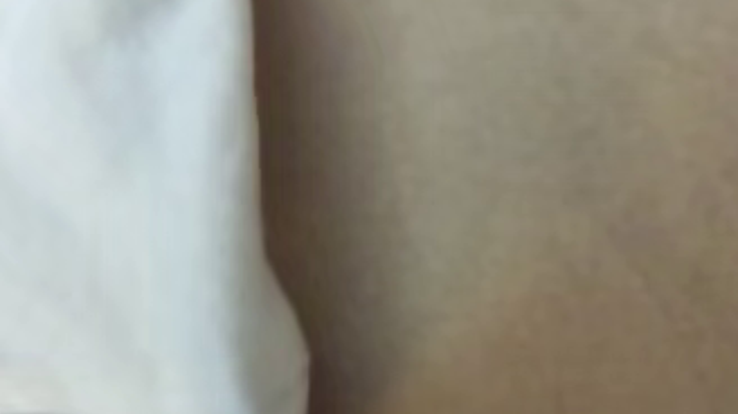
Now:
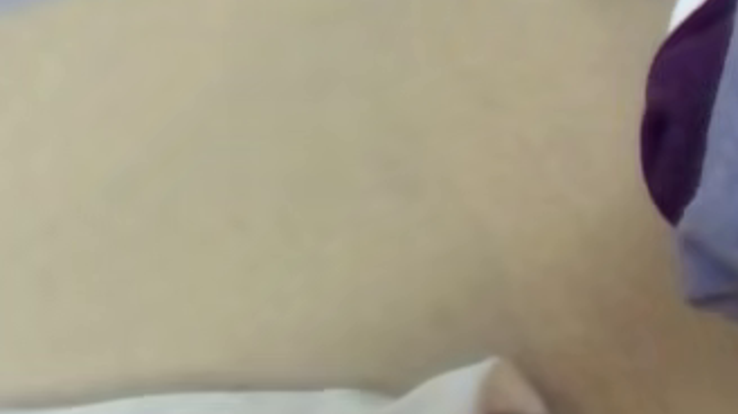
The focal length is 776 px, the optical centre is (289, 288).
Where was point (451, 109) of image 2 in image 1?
out of view
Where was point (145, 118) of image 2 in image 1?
out of view
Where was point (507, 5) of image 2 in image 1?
out of view
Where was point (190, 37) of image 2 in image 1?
out of view
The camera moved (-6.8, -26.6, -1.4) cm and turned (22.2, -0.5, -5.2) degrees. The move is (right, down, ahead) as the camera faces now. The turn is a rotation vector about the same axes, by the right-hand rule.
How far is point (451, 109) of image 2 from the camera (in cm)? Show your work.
In image 1: out of view, so can't triangulate
Depth: about 23.5 cm
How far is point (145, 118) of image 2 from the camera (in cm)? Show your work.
In image 1: out of view, so can't triangulate
Depth: about 26.7 cm
